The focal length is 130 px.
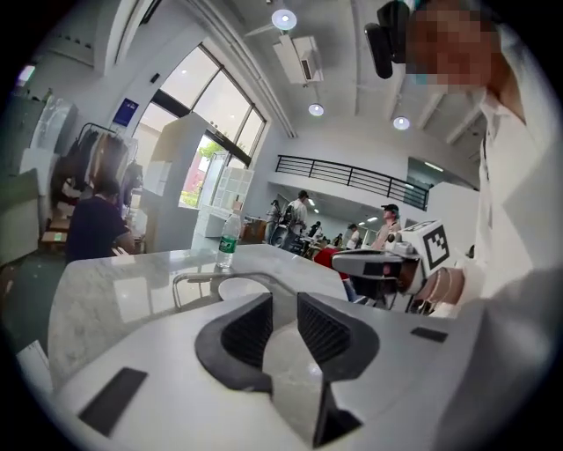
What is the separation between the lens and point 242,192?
3.144m

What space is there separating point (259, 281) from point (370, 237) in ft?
27.588

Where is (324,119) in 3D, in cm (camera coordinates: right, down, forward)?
(186.4, -479.7, 491.2)

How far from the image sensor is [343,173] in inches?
180.81

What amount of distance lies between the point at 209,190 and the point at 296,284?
13.269 feet

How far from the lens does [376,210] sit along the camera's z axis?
4.256m

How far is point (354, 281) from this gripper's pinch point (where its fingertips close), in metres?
0.151

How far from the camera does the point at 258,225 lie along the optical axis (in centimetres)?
470.8

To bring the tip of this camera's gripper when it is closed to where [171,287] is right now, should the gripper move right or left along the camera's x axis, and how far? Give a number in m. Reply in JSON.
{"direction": "left", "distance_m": 0.293}

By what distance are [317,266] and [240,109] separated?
4994 mm

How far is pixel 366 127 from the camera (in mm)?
4244

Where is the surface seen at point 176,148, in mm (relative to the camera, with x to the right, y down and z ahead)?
(-1246, -899, 1169)

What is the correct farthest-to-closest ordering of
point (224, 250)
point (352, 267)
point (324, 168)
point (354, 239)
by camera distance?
1. point (324, 168)
2. point (354, 239)
3. point (224, 250)
4. point (352, 267)

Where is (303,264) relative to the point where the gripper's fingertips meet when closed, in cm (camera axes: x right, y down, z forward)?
(12.6, 21.0, 74.7)

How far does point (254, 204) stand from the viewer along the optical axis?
5066 millimetres

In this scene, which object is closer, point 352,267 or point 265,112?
point 352,267

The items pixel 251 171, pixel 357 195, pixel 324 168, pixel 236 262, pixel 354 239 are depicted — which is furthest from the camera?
pixel 324 168

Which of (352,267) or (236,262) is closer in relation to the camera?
(352,267)

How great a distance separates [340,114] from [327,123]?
2.376 feet

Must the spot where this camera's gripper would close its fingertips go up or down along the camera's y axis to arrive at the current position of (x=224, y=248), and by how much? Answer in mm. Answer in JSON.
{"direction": "down", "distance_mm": 34}

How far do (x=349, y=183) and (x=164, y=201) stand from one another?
17.203 feet

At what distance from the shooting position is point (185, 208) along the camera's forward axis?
1510 millimetres

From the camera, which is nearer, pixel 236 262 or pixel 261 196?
pixel 236 262

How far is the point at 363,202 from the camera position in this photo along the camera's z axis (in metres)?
4.112

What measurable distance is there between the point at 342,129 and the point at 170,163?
6173 millimetres

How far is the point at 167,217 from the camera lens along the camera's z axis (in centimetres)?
130.3

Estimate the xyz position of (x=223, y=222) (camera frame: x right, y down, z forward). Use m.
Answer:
(-1.490, -0.069, 3.123)
